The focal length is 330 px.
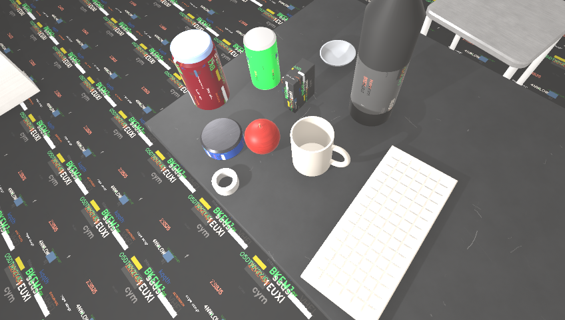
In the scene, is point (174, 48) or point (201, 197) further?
point (201, 197)

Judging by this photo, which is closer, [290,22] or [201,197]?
[290,22]

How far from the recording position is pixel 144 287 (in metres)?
1.32

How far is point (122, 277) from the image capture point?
4.423 ft

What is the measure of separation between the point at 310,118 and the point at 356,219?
194 millimetres

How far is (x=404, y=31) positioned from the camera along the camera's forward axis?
1.524 ft

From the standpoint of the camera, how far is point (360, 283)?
513 millimetres

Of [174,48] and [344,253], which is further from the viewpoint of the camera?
[174,48]

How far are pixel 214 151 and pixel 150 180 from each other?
1.06 meters

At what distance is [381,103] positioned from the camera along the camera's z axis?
603 mm

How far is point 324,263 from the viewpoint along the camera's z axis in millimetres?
529

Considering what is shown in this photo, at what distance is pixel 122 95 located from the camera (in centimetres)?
183.5

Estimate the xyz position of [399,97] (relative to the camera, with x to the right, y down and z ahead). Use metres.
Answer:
(0.250, -0.133, 0.699)

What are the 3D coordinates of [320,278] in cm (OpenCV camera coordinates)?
(6.1, 18.8, 51.8)

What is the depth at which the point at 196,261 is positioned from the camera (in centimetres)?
135.8

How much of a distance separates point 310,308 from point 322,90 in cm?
88.3

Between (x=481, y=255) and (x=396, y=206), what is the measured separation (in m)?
0.15
